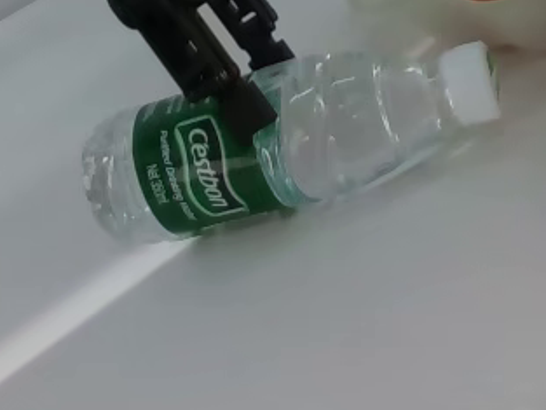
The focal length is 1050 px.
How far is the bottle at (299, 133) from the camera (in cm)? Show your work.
Physical size ≈ 17.7 cm
Endpoints: (84, 189), (496, 82)
Size in the image = √((496 - 84)² + (189 - 82)²) = 426 px
Distance = focal length × physical size / size in the image = 1050 × 17.7 / 426 = 43.6 cm
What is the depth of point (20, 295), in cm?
48.7
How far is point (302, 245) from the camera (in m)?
0.43
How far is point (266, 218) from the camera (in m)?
0.46
